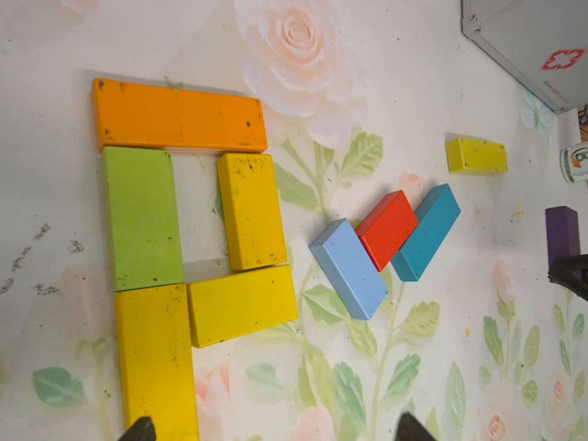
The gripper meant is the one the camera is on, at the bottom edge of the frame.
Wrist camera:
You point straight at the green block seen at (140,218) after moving six centimetres to the left and three centimetres up.
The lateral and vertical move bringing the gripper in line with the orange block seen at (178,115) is five centimetres to the left and seven centimetres up.
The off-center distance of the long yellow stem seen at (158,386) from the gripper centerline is five centimetres to the left.
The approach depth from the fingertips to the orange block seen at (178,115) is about eleven centimetres.
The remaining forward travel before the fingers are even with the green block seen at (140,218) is eight centimetres.
